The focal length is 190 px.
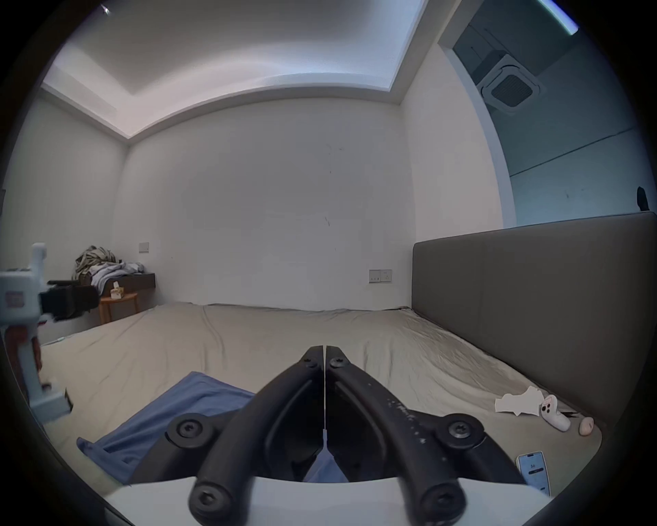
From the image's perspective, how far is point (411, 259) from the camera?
4.655 ft

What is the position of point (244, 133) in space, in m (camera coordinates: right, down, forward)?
(-0.741, -1.140, 1.350)

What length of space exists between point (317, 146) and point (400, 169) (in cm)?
69.7

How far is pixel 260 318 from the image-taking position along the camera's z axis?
3.748ft

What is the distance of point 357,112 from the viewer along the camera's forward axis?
1.374m

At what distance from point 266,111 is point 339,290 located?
1.701 meters

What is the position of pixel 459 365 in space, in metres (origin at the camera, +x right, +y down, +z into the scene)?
(0.479, 0.374, 0.547)

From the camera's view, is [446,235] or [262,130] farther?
[262,130]

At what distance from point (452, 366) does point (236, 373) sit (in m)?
0.761

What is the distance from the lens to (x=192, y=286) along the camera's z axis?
4.516 ft

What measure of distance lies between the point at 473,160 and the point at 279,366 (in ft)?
4.089

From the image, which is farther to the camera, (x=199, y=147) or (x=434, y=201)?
(x=199, y=147)

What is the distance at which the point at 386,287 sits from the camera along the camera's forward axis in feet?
4.644

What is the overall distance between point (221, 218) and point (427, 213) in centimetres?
154.5

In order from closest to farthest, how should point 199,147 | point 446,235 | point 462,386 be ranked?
point 462,386
point 446,235
point 199,147

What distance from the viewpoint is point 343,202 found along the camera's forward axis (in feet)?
4.567

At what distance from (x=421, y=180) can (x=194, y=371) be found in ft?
5.529

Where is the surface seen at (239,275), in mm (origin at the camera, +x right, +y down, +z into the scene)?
(-685, 91, 1388)

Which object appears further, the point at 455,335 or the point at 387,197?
the point at 387,197

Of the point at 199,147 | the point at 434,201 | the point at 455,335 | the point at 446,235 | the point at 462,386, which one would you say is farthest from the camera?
the point at 199,147

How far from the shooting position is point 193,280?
137.5 centimetres

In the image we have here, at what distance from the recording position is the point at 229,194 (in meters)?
1.366

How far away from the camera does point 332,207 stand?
1391 millimetres
